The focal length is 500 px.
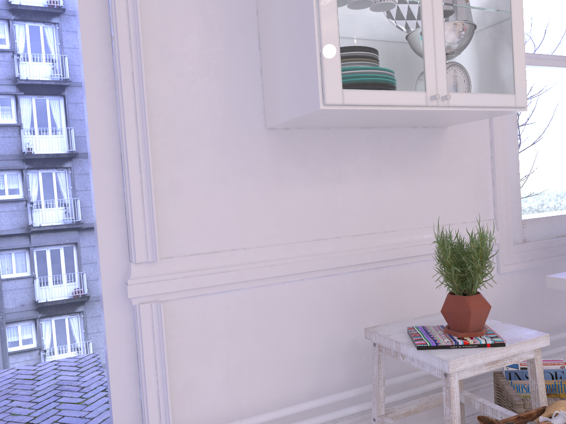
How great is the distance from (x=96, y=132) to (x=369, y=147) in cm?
98

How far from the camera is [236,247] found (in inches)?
66.3

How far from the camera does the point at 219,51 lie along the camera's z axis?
165 cm

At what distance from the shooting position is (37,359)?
14.6ft

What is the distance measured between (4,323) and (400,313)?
148 inches

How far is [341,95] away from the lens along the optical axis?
4.56 feet

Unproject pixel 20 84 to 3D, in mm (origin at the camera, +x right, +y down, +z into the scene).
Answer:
(-2294, -1117, 4359)

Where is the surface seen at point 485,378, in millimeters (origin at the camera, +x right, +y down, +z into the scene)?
(886, 729, 2171)

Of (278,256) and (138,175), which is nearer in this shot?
(138,175)

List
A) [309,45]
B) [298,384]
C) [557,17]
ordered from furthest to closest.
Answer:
[557,17]
[298,384]
[309,45]

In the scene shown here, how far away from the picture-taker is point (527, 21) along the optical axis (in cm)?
247

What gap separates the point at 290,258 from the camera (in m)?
1.75

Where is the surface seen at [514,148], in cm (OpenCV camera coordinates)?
(107, -29, 229)

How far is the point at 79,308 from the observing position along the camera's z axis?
15.0ft

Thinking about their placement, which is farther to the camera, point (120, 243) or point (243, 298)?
point (243, 298)

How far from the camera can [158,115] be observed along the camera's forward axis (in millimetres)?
1569

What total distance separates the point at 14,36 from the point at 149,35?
3.52 m

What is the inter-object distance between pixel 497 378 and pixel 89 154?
165cm

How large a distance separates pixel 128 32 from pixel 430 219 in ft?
4.35

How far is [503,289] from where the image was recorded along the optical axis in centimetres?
222

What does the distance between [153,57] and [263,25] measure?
0.39m

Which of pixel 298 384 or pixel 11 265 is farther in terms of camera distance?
pixel 11 265

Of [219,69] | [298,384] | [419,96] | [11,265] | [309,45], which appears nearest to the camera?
[309,45]
